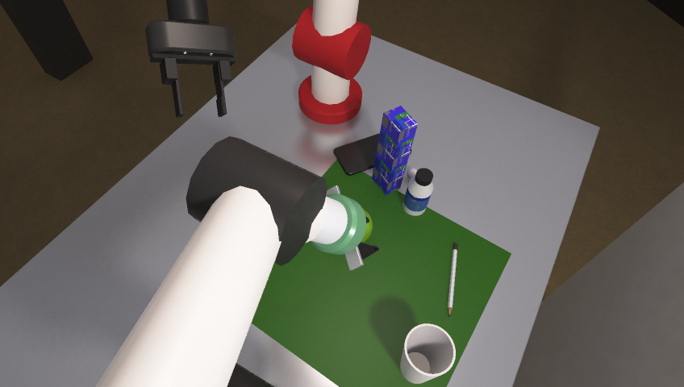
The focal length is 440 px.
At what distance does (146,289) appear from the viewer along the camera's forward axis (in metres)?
0.724

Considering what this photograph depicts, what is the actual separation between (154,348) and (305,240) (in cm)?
22.4

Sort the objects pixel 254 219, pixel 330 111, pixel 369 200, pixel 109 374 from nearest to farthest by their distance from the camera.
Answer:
pixel 109 374, pixel 254 219, pixel 369 200, pixel 330 111

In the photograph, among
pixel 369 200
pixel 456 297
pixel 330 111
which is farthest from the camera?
pixel 330 111

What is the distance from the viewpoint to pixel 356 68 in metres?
0.871

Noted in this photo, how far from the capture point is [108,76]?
7.263 feet

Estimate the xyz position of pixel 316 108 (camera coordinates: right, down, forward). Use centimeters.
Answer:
(-5.4, -18.1, 92.8)

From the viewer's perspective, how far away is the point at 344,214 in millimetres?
531

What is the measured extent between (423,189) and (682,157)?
6.561ft

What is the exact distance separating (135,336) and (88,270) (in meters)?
0.552

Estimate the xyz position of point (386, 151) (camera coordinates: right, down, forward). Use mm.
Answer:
(79, -75, 767)

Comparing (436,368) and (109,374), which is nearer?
(109,374)

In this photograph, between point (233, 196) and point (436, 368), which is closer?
point (233, 196)

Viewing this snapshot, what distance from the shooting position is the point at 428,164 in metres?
0.902

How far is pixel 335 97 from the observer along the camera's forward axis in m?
0.924

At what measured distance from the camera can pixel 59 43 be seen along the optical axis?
2080 millimetres

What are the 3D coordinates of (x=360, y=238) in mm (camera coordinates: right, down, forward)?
(24, 56, 550)

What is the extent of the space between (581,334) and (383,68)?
2.754 ft

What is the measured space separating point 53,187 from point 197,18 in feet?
5.354

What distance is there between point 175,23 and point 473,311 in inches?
24.44

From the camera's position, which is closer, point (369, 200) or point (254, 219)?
point (254, 219)

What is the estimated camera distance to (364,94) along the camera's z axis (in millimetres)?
1009

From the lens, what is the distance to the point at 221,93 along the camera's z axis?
0.599 meters
